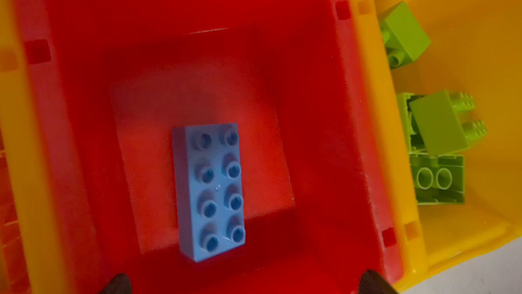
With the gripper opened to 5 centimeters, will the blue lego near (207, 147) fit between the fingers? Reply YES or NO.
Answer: YES
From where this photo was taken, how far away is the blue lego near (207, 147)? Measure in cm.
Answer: 15.1 centimeters
